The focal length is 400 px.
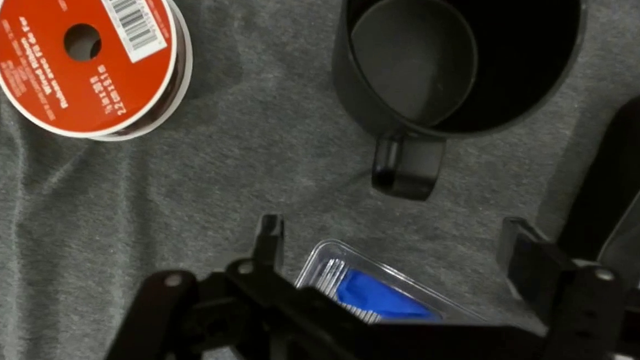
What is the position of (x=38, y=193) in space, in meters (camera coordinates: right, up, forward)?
(-0.168, -0.008, 0.242)

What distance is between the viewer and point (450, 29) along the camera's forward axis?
0.724 feet

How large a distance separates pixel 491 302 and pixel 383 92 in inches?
5.68

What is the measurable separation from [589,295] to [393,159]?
83mm

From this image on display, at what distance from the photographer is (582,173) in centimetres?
25.0

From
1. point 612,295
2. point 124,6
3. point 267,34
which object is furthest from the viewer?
point 267,34

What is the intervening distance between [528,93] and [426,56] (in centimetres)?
7.6

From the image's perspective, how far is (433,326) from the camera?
9.5 centimetres

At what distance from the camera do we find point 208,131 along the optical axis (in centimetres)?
24.3

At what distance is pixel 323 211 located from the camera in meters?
0.245

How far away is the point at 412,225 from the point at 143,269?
0.167 meters

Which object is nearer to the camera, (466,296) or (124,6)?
(124,6)

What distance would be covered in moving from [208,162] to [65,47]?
0.093m

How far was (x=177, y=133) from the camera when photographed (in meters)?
0.243

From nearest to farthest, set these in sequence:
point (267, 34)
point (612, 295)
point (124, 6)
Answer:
1. point (612, 295)
2. point (124, 6)
3. point (267, 34)

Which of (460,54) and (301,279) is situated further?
(301,279)

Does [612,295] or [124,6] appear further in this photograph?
[124,6]

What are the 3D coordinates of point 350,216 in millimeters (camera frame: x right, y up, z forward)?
(18, -23, 245)

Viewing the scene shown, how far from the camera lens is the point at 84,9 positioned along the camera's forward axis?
21.1cm

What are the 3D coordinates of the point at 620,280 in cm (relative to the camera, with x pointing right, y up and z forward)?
(8.3, -2.8, 11.1)

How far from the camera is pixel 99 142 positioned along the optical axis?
0.792 feet

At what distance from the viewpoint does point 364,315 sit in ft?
0.800

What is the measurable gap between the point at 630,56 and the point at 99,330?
0.362 meters
